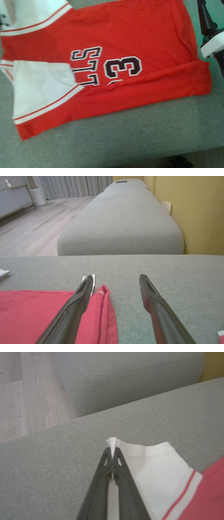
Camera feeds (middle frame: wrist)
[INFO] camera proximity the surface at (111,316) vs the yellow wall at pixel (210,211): The surface at (111,316)
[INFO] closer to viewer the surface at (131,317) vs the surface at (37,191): The surface at (131,317)
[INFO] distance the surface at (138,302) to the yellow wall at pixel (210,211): 38.8 cm
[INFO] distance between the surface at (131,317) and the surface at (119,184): 169.9 cm
